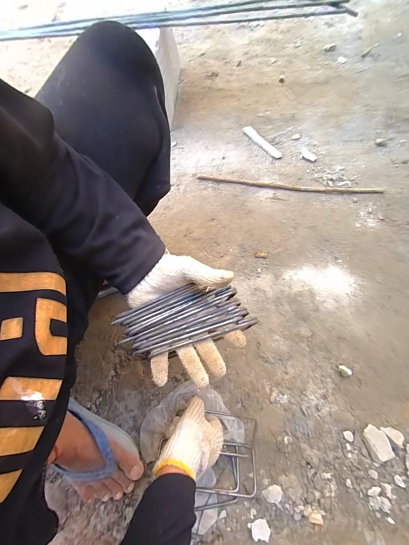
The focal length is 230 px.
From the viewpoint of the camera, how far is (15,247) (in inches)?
5.99

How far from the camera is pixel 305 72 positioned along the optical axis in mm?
768

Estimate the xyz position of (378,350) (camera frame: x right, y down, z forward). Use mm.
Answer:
(380, 170, 497)

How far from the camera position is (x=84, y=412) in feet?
1.387

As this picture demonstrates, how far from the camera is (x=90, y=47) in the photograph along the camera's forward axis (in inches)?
10.42

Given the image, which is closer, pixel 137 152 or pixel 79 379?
pixel 137 152

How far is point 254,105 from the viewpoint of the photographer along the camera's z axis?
738 mm

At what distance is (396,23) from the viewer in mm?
811

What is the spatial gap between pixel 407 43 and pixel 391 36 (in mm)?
58

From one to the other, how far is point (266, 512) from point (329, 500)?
12.1 centimetres

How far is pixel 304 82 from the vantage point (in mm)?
756

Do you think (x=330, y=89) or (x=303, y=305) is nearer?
(x=303, y=305)

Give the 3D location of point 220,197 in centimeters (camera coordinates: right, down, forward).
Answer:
(4.5, -20.6, 62.7)

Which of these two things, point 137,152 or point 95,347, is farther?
point 95,347

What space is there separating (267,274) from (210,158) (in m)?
0.386

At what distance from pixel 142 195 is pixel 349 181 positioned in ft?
1.933

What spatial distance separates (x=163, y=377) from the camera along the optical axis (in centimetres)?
27.3

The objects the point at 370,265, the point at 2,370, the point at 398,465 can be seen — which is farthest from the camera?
the point at 370,265

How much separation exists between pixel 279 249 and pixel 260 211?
4.66 inches

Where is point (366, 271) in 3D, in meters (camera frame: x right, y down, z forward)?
(0.390, -0.002, 0.549)

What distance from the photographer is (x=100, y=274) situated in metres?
0.282

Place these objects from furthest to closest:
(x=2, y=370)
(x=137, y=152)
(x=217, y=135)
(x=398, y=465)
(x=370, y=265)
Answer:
(x=217, y=135)
(x=370, y=265)
(x=398, y=465)
(x=137, y=152)
(x=2, y=370)

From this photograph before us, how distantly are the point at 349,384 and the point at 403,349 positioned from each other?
148mm
